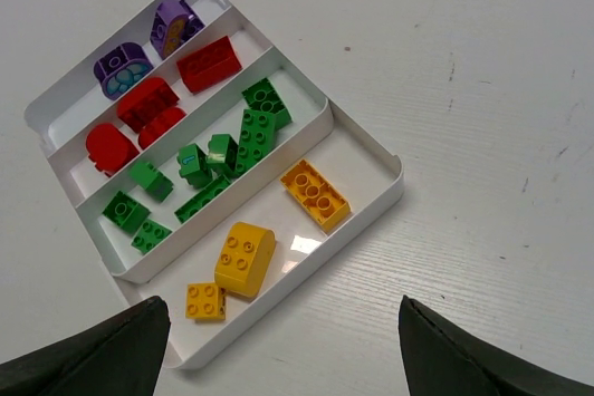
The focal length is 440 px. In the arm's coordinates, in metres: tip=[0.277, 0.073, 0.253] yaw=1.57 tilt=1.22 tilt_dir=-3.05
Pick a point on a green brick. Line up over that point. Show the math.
Green brick: at (220, 184)
Where the gripper would land: (361, 364)
Gap right in the image ≈ -0.133 m
Gap up in the image ≈ 0.175 m
Image right, in the arm's axes = (cos(yaw), sin(yaw)) = (cos(1.57), sin(1.57)) = (0.001, 1.000)
Image up, in the arm's axes = (-sin(yaw), cos(yaw)) = (-1.000, 0.001)
Move = gap right · image right + gap up · image up = -0.133 · (0.001, 1.000) + 0.175 · (-1.000, 0.001) = (-0.175, -0.133) m
New position = tip + move = (0.277, 0.073) + (-0.175, -0.133) = (0.102, -0.060) m
Distance to move = √((-0.175)² + (-0.133)²) = 0.220 m
Lined up before the move (within 0.02 m)? 0.220 ≥ 0.02, so no
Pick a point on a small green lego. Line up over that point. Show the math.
Small green lego: at (126, 212)
Where the gripper would land: (361, 364)
Gap right in the image ≈ -0.229 m
Gap up in the image ≈ 0.150 m
Image right, in the arm's axes = (cos(yaw), sin(yaw)) = (cos(1.57), sin(1.57)) = (0.001, 1.000)
Image up, in the arm's axes = (-sin(yaw), cos(yaw)) = (-1.000, 0.001)
Move = gap right · image right + gap up · image up = -0.229 · (0.001, 1.000) + 0.150 · (-1.000, 0.001) = (-0.150, -0.229) m
New position = tip + move = (0.277, 0.073) + (-0.150, -0.229) = (0.127, -0.156) m
Distance to move = √((-0.150)² + (-0.229)²) = 0.274 m
Lined up before the move (within 0.02 m)? 0.274 ≥ 0.02, so no
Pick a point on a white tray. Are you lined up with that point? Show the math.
White tray: at (364, 173)
Where the gripper would land: (361, 364)
Gap right in the image ≈ 0.009 m
Gap up in the image ≈ 0.176 m
Image right, in the arm's axes = (cos(yaw), sin(yaw)) = (cos(1.57), sin(1.57)) = (0.001, 1.000)
Image up, in the arm's axes = (-sin(yaw), cos(yaw)) = (-1.000, 0.001)
Move = gap right · image right + gap up · image up = 0.009 · (0.001, 1.000) + 0.176 · (-1.000, 0.001) = (-0.176, 0.009) m
New position = tip + move = (0.277, 0.073) + (-0.176, 0.009) = (0.101, 0.082) m
Distance to move = √((-0.176)² + 0.009²) = 0.176 m
Lined up (within 0.02 m)? 0.176 ≥ 0.02, so no
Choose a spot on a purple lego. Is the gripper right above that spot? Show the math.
Purple lego: at (126, 65)
Where the gripper would land: (361, 364)
Gap right in the image ≈ -0.236 m
Gap up in the image ≈ 0.312 m
Image right, in the arm's axes = (cos(yaw), sin(yaw)) = (cos(1.57), sin(1.57)) = (0.001, 1.000)
Image up, in the arm's axes = (-sin(yaw), cos(yaw)) = (-1.000, 0.001)
Move = gap right · image right + gap up · image up = -0.236 · (0.001, 1.000) + 0.312 · (-1.000, 0.001) = (-0.312, -0.236) m
New position = tip + move = (0.277, 0.073) + (-0.312, -0.236) = (-0.035, -0.163) m
Distance to move = √((-0.312)² + (-0.236)²) = 0.391 m
Lined up (within 0.02 m)? 0.391 ≥ 0.02, so no
